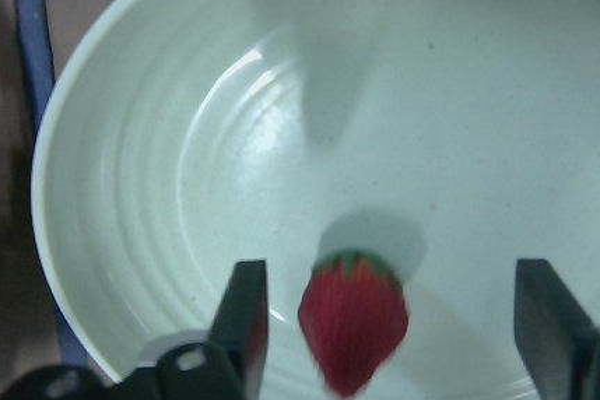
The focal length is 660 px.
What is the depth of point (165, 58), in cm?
15.0
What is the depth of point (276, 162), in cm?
17.6
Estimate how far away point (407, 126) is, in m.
0.168
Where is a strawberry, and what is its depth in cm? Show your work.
Pixel: (354, 316)
Endpoints: (327, 259), (378, 365)
Apparent span = √((378 - 327)² + (365 - 259)²) = 118 px
Real span ≈ 3.4 cm
Distance from the camera = focal length × real span / apparent span = 660 × 3.4 / 118 = 19.0 cm
